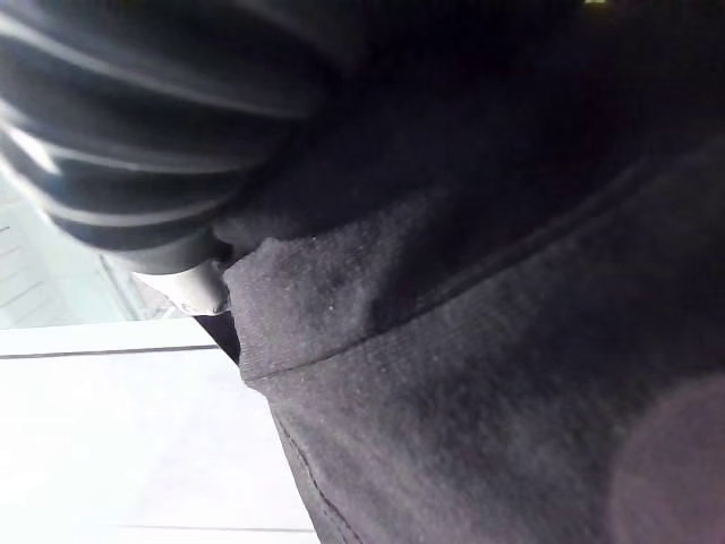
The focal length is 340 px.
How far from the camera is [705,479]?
4.2 centimetres

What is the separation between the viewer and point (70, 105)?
0.051 metres

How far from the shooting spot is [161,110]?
5.7cm

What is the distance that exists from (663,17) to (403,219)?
80 millimetres

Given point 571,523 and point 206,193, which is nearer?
point 571,523

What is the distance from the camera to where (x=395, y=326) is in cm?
6.5

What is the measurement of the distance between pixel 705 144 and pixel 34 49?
12.3cm

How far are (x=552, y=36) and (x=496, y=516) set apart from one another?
88mm

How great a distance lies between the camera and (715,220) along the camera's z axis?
73mm

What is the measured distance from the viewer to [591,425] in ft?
0.162

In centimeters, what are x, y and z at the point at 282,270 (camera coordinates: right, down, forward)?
(-1.6, -0.3, 7.6)

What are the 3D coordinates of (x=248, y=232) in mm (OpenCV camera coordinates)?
(-25, -12, 80)

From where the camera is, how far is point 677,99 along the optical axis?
0.076m

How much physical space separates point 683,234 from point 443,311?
0.205 ft

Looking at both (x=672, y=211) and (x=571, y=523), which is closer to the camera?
(x=571, y=523)

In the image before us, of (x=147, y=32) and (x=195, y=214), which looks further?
(x=195, y=214)

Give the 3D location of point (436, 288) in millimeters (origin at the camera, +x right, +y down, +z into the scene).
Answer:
(14, 1, 60)

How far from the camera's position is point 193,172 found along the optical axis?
70mm

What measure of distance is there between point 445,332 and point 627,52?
67 millimetres

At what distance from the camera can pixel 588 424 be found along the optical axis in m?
0.050

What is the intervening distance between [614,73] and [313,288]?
0.078 meters
